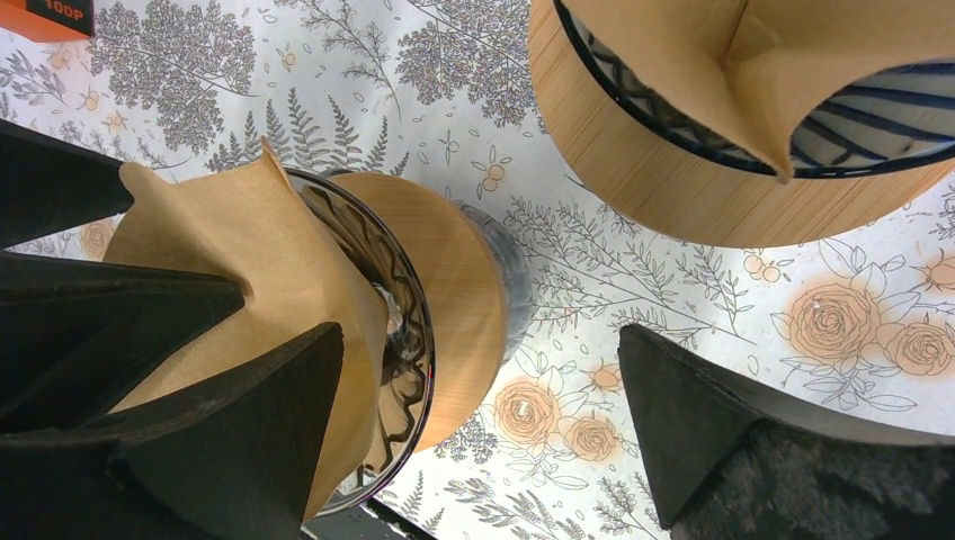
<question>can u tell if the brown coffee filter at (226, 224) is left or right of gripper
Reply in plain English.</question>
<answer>Relative to the gripper, the brown coffee filter at (226, 224) is on the left.</answer>
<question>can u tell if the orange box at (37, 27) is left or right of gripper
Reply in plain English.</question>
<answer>Relative to the gripper, the orange box is on the left.</answer>
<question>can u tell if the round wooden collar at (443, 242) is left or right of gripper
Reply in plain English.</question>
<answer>Relative to the gripper, the round wooden collar at (443, 242) is on the left.</answer>
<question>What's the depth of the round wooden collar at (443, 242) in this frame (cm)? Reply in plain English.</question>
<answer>The round wooden collar at (443, 242) has a depth from the camera of 18.9 cm.</answer>
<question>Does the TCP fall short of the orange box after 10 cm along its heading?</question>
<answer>yes</answer>
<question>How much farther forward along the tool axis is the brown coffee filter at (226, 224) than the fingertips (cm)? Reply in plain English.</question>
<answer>The forward offset of the brown coffee filter at (226, 224) from the gripper's fingertips along the approach axis is 1.7 cm.</answer>
